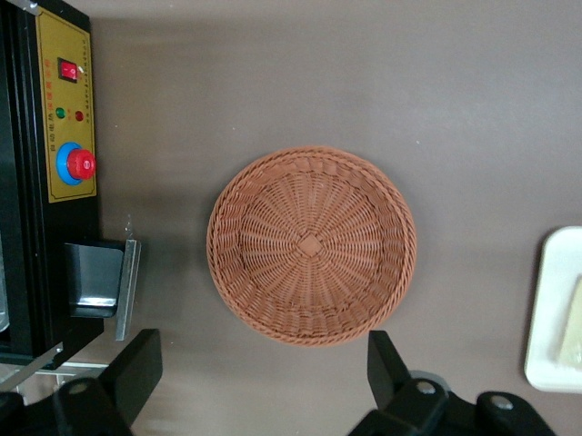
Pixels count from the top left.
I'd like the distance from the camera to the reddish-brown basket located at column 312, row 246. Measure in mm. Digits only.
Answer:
530
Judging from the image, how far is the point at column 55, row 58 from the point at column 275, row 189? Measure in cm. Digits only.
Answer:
31.9
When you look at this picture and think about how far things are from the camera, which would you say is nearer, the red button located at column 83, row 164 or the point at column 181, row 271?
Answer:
red button located at column 83, row 164
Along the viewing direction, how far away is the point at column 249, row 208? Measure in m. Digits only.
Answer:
0.529
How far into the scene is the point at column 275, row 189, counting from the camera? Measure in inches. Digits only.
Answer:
20.5
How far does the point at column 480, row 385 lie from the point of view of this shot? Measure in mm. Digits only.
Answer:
574
